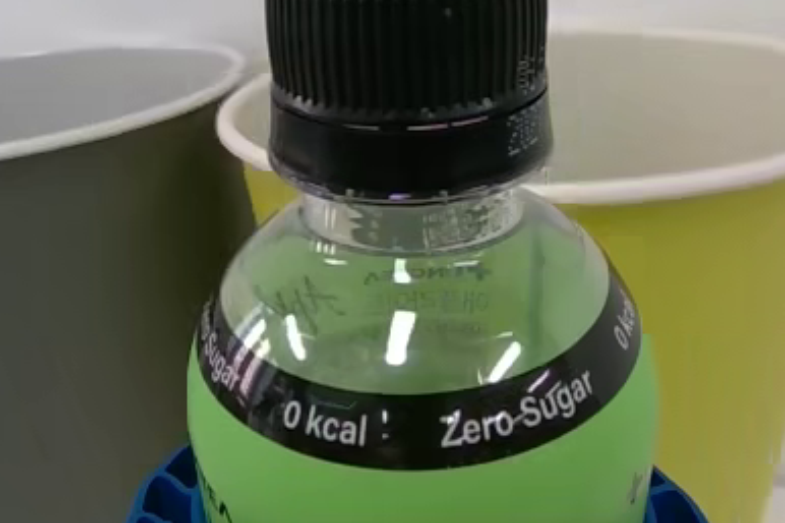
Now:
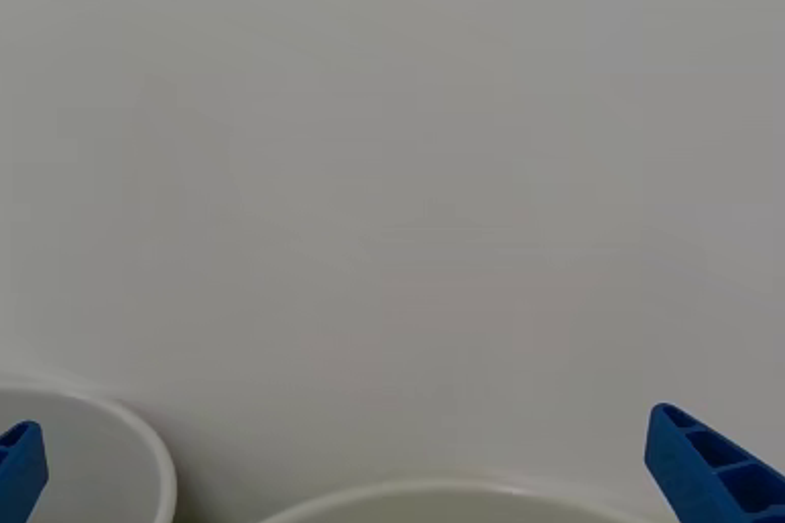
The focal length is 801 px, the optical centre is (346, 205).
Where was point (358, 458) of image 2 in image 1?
hidden
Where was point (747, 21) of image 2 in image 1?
out of view
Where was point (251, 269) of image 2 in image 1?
out of view
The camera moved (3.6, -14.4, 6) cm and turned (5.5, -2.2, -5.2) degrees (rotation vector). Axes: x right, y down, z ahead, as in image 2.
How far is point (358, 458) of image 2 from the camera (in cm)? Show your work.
In image 1: hidden, so can't triangulate
Estimated depth ≈ 31.7 cm
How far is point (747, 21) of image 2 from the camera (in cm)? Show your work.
In image 1: out of view, so can't triangulate
Estimated depth ≈ 23.1 cm
